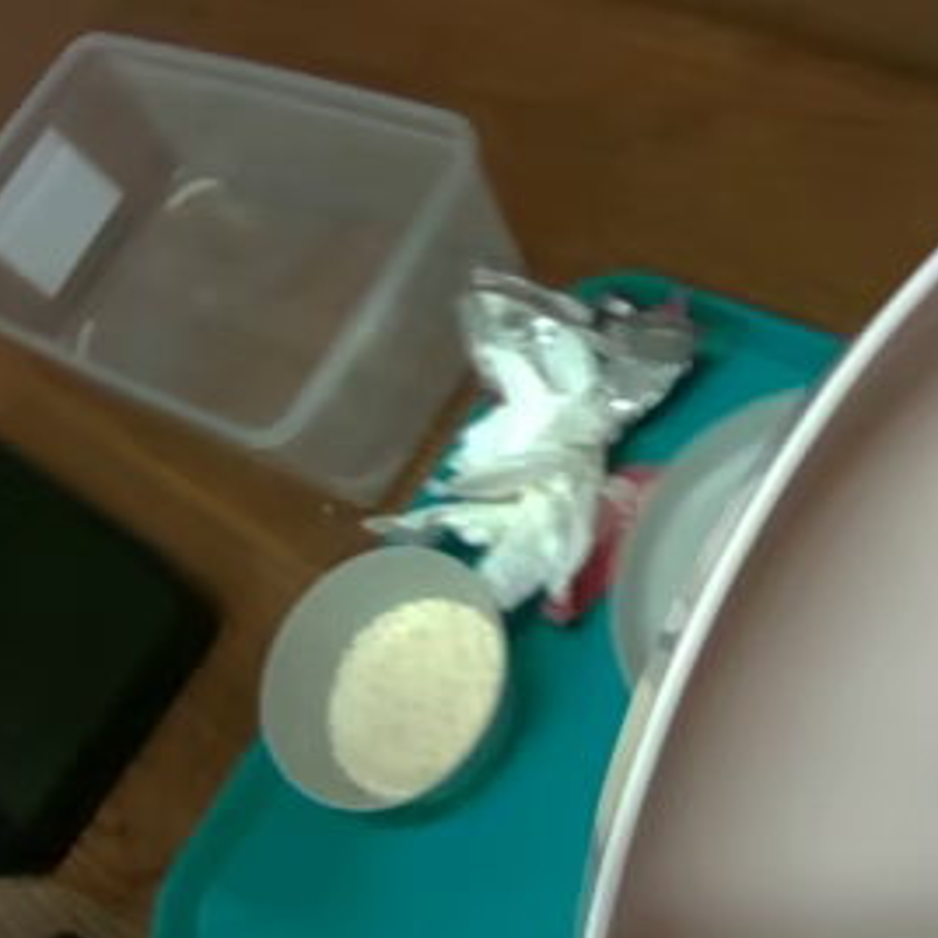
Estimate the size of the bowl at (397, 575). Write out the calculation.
Real span ≈ 11.7 cm
Edge pixels: (385, 547), (385, 806)
Span in pixels = 806 - 547 = 259 px
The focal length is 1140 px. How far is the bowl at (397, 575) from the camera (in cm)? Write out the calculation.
Distance = focal length * real span / span in pixels = 1140 * 11.7 / 259 = 51.5 cm
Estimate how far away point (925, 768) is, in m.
0.116
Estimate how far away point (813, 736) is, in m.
0.109
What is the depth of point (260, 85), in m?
0.593
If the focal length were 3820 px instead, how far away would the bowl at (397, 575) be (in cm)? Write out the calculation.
Distance = focal length * real span / span in pixels = 3820 * 11.7 / 259 = 172.6 cm
